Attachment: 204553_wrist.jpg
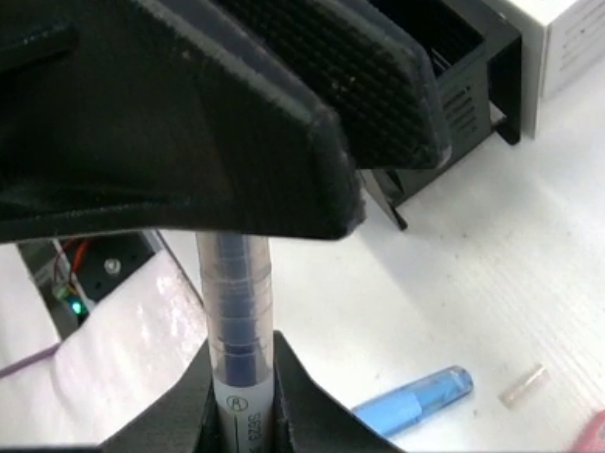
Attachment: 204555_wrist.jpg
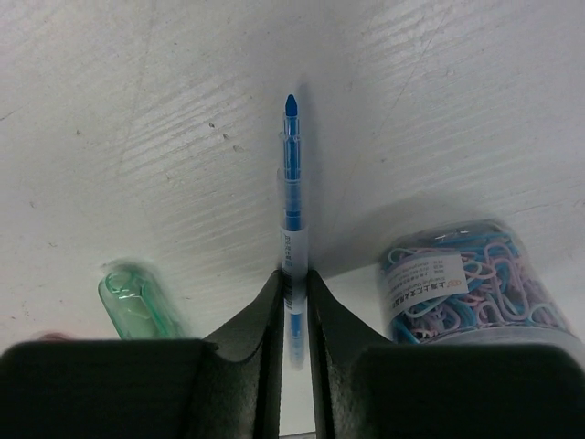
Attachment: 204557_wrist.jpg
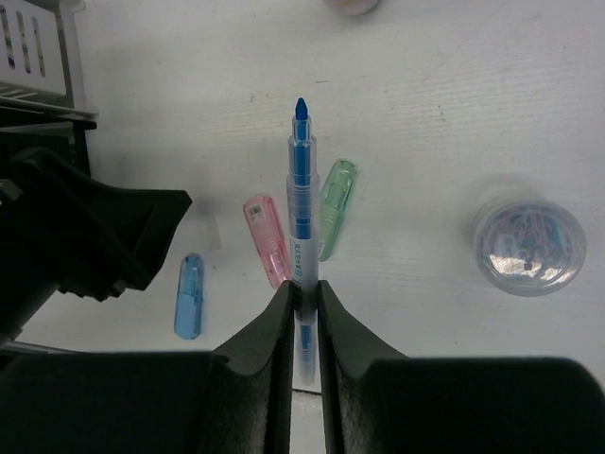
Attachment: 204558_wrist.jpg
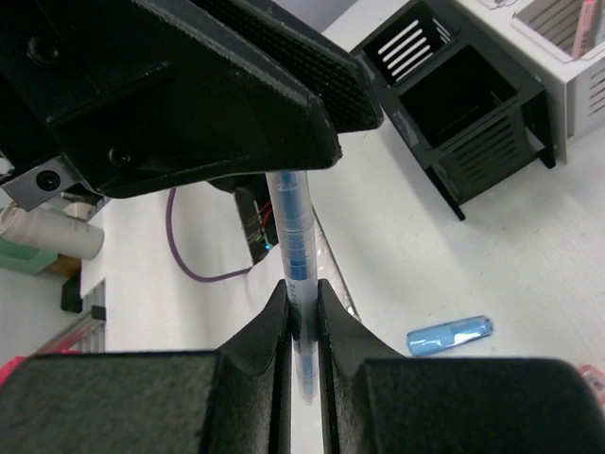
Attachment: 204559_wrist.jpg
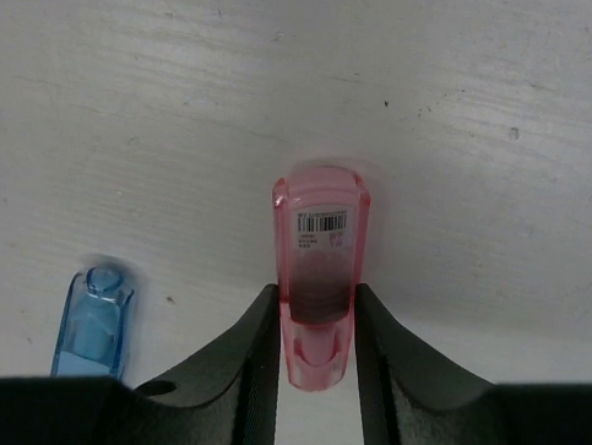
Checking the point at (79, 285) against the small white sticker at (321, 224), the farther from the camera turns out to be the point at (79, 285).
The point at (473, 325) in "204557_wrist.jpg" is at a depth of 289 mm.
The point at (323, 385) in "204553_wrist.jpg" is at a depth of 438 mm.
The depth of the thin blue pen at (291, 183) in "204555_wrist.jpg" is 115 mm.
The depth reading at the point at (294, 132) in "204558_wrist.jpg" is 67 mm.
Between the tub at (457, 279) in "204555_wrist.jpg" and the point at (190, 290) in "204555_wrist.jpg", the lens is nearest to the tub at (457, 279) in "204555_wrist.jpg".
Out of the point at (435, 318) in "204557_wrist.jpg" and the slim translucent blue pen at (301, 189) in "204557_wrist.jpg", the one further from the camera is the point at (435, 318) in "204557_wrist.jpg".
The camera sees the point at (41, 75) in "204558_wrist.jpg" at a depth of 89 mm.
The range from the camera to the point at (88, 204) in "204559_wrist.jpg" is 155 mm.
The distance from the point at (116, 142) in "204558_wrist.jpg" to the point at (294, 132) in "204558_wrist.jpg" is 58 mm.
